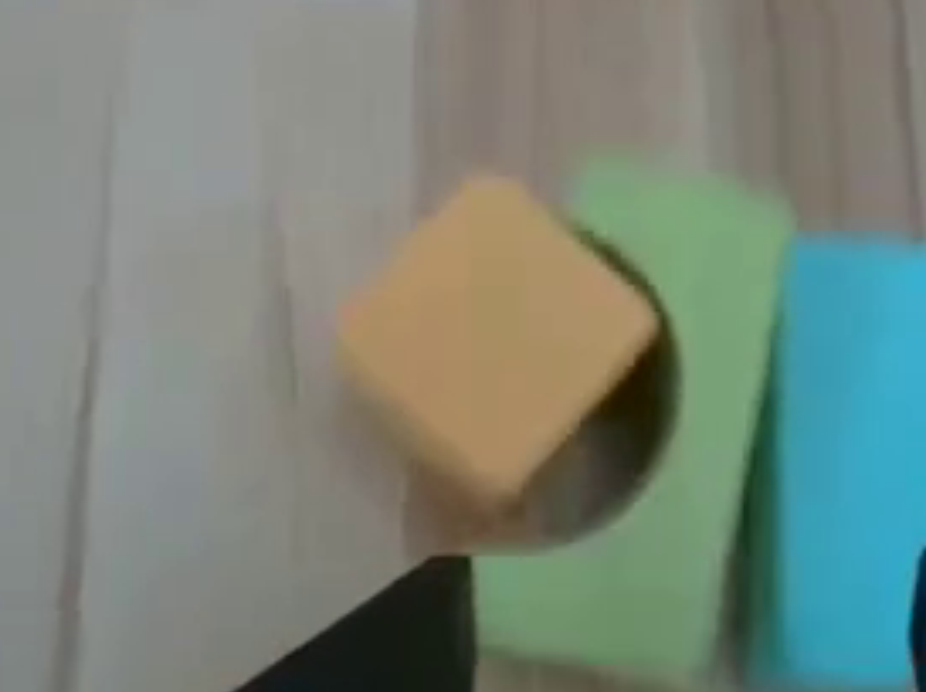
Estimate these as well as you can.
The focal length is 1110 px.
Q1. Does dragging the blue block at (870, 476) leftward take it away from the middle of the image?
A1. No.

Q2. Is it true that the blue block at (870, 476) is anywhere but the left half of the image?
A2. Yes.

